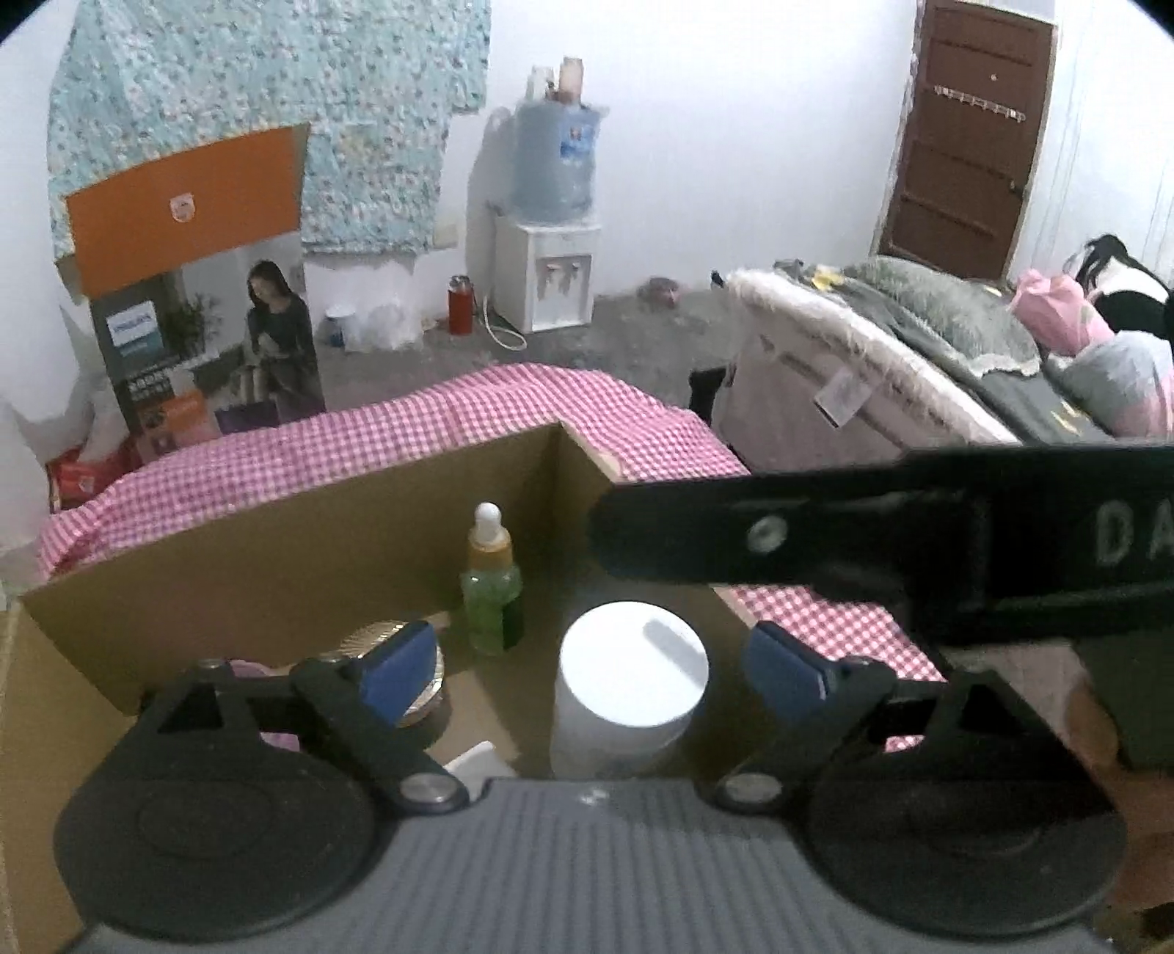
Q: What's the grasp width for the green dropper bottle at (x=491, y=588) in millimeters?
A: 32
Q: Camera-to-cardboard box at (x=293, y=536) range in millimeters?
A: 236
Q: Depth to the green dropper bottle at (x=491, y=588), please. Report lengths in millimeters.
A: 277
